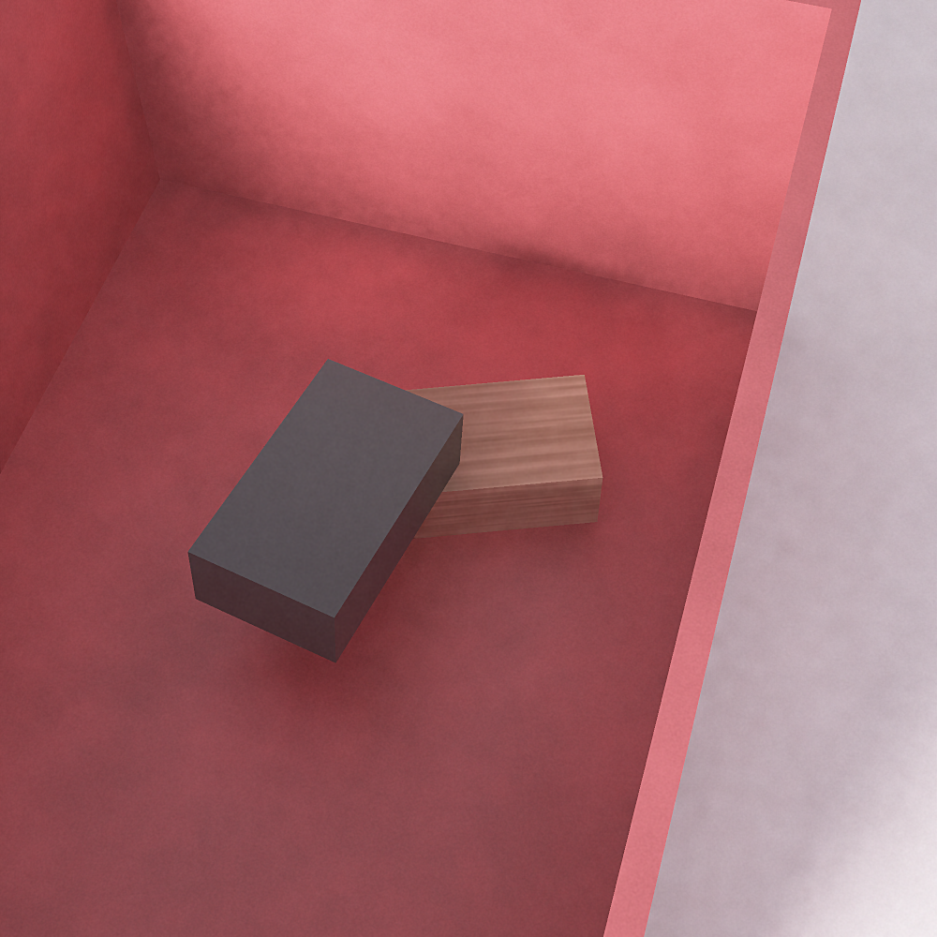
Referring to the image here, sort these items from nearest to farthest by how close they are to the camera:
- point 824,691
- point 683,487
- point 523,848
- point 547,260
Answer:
point 523,848 < point 824,691 < point 683,487 < point 547,260

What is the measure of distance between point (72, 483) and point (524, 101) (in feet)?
0.782

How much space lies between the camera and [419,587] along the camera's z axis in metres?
0.604

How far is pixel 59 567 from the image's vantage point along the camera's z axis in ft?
2.000

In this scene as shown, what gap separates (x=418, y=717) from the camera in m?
0.574

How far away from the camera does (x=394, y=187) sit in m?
0.679

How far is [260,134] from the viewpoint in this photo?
0.676 metres

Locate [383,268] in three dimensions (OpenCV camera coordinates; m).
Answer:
(-0.038, -0.089, 0.692)

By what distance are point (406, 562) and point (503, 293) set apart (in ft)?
0.464

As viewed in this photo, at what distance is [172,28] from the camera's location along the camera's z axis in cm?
63.8

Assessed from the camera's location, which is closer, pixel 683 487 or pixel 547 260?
pixel 683 487

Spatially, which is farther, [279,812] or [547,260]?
[547,260]

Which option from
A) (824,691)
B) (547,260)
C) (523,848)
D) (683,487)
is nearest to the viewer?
(523,848)

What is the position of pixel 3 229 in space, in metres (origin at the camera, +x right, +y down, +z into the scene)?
(-0.176, -0.091, 0.587)

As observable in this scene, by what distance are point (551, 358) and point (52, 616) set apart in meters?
0.232

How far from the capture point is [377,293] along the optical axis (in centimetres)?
68.4

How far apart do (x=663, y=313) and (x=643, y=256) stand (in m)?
0.027

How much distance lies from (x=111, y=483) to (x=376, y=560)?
0.149 meters

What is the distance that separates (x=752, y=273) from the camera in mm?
658

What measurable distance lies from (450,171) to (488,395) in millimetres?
110

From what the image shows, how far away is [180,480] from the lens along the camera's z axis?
2.072 ft

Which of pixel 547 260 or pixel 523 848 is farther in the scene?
pixel 547 260

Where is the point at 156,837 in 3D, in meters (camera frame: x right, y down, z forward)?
(-0.111, 0.131, 0.550)
